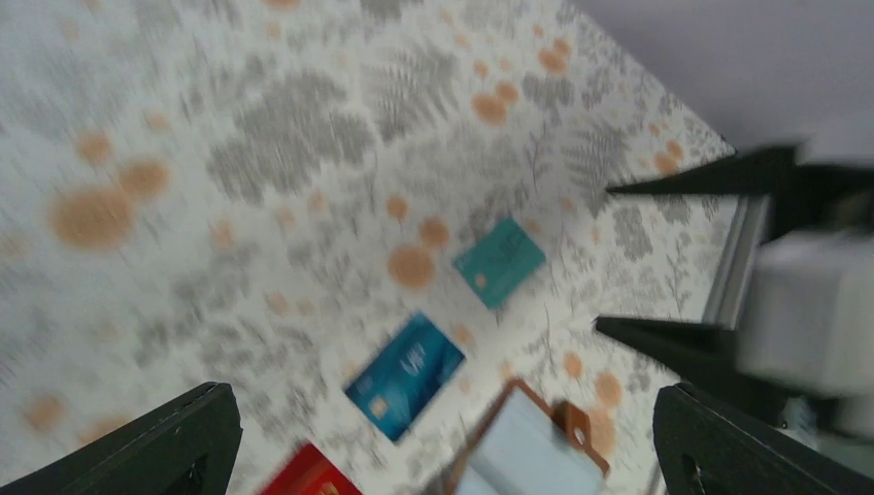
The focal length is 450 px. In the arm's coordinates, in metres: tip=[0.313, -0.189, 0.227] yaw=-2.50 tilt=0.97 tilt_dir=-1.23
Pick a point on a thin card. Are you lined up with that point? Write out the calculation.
Thin card: pixel (413, 365)
Spot straight below the gripper: (310, 450)
Error right in the picture ≈ 0.068 m
Error up in the picture ≈ 0.058 m
Picture right, in the arm's axes = (cos(yaw), sin(yaw)) = (cos(-2.50), sin(-2.50)) = (-0.801, -0.598)
Picture up, in the arm's axes = (-sin(yaw), cos(yaw)) = (0.598, -0.801)
Move = error right × picture right + error up × picture up = 0.068 × (-0.801, -0.598) + 0.058 × (0.598, -0.801) = (-0.020, -0.087) m
Goal = tip + move = (0.313, -0.189) + (-0.020, -0.087) = (0.293, -0.276) m
Length of the move = √((-0.020)² + (-0.087)²) = 0.089 m
Lined up (within 0.02 m)? 0.089 ≥ 0.02, so no
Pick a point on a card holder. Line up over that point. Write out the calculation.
Card holder: pixel (572, 422)
Spot straight below the gripper: (310, 450)
Error right in the picture ≈ 0.191 m
Error up in the picture ≈ 0.021 m
Picture right, in the arm's axes = (cos(yaw), sin(yaw)) = (cos(-2.50), sin(-2.50)) = (-0.801, -0.598)
Picture up, in the arm's axes = (-sin(yaw), cos(yaw)) = (0.598, -0.801)
Move = error right × picture right + error up × picture up = 0.191 × (-0.801, -0.598) + 0.021 × (0.598, -0.801) = (-0.140, -0.131) m
Goal = tip + move = (0.313, -0.189) + (-0.140, -0.131) = (0.173, -0.320) m
Length of the move = √((-0.140)² + (-0.131)²) = 0.192 m
Already lined up (within 0.02 m)? 0.192 ≥ 0.02, so no
